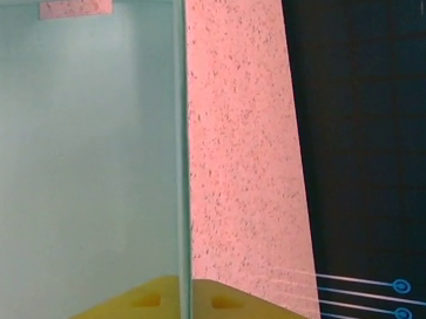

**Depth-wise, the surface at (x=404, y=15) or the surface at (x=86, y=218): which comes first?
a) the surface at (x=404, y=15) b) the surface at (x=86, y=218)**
b) the surface at (x=86, y=218)

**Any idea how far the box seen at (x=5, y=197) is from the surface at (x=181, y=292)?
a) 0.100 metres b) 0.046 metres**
a) 0.100 metres

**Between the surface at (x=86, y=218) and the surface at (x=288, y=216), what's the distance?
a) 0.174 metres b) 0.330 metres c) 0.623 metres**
b) 0.330 metres

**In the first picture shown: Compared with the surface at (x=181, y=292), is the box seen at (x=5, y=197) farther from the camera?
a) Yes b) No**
a) Yes

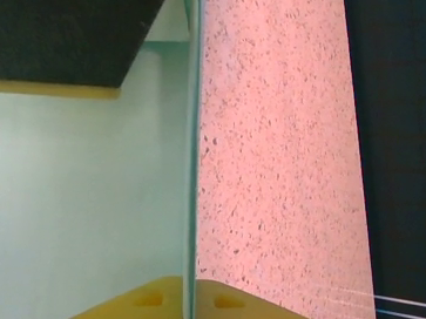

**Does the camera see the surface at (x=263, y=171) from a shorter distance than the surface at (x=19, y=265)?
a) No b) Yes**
a) No

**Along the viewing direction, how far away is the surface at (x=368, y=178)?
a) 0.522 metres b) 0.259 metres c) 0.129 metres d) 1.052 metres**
a) 0.522 metres

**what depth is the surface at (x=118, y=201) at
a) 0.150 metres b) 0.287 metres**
a) 0.150 metres

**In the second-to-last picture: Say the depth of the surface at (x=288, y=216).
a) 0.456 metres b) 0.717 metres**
a) 0.456 metres

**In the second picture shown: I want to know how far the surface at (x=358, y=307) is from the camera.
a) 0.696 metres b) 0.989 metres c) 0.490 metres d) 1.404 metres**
c) 0.490 metres

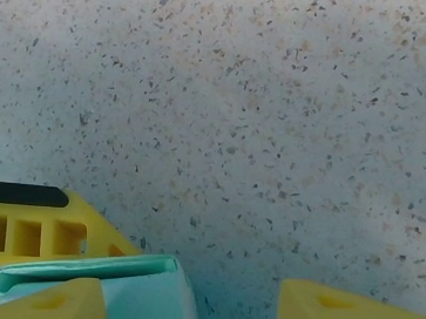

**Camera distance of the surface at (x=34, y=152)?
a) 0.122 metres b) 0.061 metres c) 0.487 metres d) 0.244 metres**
d) 0.244 metres

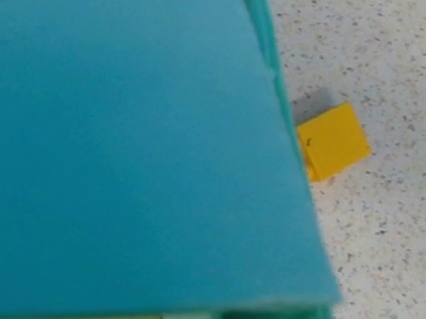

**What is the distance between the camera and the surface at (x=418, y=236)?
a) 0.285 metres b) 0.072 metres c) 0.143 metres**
a) 0.285 metres

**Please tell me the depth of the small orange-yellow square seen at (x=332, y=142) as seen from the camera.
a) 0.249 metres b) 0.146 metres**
a) 0.249 metres

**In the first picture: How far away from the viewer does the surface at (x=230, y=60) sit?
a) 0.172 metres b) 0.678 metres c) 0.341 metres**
c) 0.341 metres

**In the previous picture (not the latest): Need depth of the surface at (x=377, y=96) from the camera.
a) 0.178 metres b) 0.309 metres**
a) 0.178 metres

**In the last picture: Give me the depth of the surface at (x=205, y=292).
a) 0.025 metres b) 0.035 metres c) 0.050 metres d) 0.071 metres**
c) 0.050 metres

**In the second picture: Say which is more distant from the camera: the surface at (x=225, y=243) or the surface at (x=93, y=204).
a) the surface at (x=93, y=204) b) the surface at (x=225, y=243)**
b) the surface at (x=225, y=243)

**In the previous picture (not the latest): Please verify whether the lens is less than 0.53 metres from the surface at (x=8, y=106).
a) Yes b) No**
a) Yes

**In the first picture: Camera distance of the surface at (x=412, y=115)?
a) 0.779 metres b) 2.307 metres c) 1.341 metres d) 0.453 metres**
d) 0.453 metres

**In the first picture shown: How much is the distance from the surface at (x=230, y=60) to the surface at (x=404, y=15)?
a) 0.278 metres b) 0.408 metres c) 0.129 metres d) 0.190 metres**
d) 0.190 metres

